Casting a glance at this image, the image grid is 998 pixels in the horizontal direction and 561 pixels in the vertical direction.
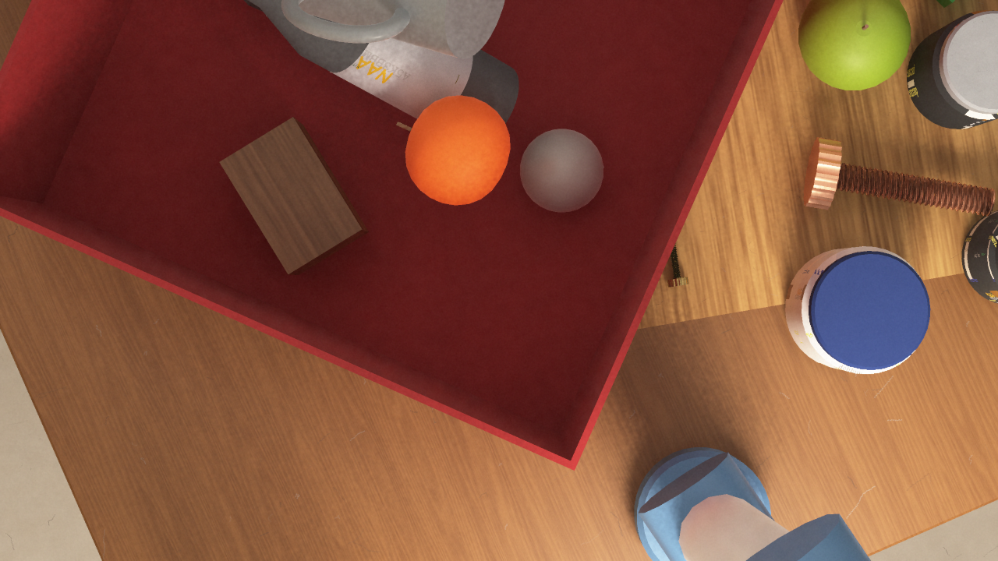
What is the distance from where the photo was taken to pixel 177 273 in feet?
4.120

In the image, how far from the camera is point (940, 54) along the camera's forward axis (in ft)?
4.147

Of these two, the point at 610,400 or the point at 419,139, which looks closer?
the point at 419,139

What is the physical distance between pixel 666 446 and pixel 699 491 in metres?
0.141

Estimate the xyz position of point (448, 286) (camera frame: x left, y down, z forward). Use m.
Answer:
(0.035, 0.004, 1.357)

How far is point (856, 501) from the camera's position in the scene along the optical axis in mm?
1360

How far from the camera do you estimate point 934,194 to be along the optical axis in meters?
1.326

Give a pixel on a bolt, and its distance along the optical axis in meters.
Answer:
[885,184], 1.328 meters

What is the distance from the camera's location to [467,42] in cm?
113.6

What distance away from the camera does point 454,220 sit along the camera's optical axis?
135.8cm

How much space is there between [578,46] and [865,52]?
0.198m

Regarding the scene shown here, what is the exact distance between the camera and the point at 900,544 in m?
2.258

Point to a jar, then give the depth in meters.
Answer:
[858, 309], 1.260 meters

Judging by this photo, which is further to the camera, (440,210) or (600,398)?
(440,210)

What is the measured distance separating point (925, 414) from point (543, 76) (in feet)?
1.160

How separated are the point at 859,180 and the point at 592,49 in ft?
0.669

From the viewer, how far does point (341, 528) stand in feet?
4.462

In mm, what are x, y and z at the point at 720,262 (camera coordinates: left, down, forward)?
(-154, -12, 1359)

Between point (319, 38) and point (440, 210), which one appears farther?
point (440, 210)
